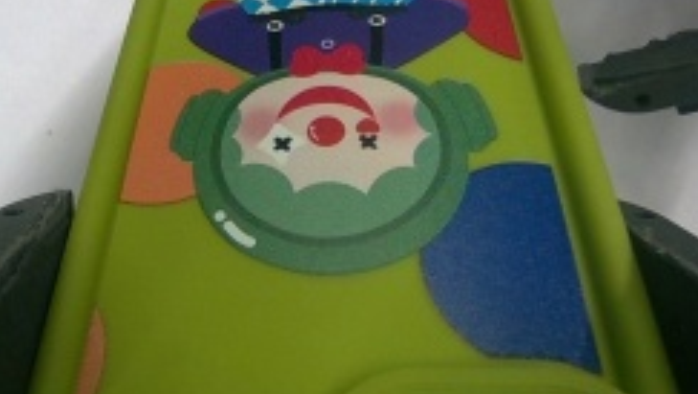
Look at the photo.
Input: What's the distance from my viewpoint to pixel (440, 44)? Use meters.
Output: About 0.095m.
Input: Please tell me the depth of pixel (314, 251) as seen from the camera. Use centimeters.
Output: About 7.7cm.
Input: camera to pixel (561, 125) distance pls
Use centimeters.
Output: About 8.7cm.
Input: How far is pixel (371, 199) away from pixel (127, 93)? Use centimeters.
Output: About 4.1cm.
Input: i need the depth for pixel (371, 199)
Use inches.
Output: About 3.2in.
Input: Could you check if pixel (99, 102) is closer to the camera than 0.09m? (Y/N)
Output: N.
